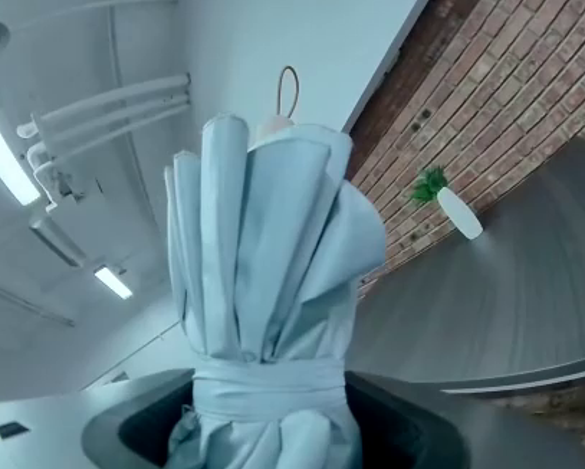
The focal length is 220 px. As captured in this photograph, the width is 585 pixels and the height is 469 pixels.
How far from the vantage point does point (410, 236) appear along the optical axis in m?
1.092

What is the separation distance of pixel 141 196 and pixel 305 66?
2.625 metres

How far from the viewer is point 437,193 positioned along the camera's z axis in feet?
2.365

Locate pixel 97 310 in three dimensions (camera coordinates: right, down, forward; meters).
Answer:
(-4.052, 1.454, 3.302)

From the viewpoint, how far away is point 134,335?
3.393 metres

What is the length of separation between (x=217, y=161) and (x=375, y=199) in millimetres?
1182

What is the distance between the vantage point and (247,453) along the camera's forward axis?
58 mm

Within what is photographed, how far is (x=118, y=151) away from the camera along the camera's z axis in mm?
1869

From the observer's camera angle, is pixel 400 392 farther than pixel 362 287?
No

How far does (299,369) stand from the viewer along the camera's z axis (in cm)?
7.9

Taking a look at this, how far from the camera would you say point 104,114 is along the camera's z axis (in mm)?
1289

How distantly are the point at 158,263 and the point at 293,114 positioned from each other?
155.33 inches

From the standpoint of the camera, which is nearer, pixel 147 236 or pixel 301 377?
pixel 301 377

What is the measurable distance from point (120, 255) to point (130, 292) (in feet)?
3.493

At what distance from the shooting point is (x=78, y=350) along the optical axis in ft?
9.297

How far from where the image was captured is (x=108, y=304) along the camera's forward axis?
339.9 centimetres

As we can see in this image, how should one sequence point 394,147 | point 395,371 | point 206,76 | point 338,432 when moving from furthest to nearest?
point 206,76 > point 394,147 > point 395,371 > point 338,432

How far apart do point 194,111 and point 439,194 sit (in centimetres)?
191.8

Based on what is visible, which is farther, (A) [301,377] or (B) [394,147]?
(B) [394,147]

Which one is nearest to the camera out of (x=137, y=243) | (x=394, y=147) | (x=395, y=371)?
(x=395, y=371)

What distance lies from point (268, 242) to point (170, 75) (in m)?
2.210

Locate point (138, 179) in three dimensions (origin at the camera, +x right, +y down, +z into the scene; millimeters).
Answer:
(-1839, -729, 2274)

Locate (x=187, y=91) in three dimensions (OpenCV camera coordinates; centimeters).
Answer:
(-87.1, -127.6, 163.1)
